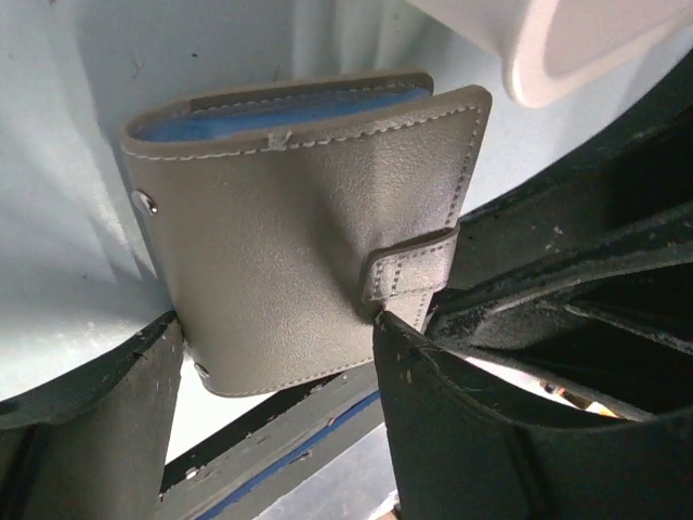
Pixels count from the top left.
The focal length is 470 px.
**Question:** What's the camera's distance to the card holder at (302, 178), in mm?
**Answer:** about 108 millimeters

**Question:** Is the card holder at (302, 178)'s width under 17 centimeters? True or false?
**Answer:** true

